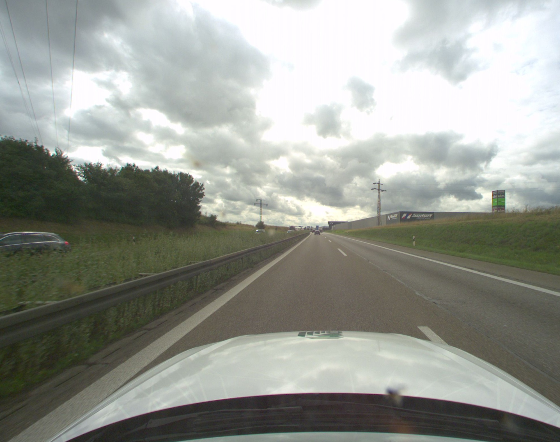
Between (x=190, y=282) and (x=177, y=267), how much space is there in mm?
465

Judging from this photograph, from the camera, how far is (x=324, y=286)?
722cm

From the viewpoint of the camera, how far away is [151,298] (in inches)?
208

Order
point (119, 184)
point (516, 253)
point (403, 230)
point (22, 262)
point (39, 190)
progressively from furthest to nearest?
point (403, 230) → point (119, 184) → point (39, 190) → point (516, 253) → point (22, 262)

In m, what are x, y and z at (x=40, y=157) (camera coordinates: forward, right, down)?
(25.44, -19.31, -5.13)

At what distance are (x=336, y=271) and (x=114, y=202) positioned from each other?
96.9ft

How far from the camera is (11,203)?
74.5 ft

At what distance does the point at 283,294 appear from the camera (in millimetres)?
6551

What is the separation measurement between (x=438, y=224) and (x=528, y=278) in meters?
21.9

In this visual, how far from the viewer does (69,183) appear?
86.2ft

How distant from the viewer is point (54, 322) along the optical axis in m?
3.39

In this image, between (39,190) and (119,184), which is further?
(119,184)

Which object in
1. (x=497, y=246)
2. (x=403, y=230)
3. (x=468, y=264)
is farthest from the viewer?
(x=403, y=230)

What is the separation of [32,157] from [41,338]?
91.5ft

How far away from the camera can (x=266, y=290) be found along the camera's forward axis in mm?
6981

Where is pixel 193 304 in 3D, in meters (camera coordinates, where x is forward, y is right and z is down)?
(6.06, -1.80, 1.76)

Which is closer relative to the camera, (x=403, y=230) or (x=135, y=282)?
(x=135, y=282)

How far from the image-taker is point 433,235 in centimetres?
2466

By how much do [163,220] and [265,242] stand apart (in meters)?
28.5

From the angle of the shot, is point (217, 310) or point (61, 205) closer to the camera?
point (217, 310)

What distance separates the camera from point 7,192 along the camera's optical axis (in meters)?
22.6

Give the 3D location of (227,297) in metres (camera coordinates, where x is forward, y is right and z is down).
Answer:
(6.51, -1.18, 1.76)

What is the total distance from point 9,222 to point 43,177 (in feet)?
14.1
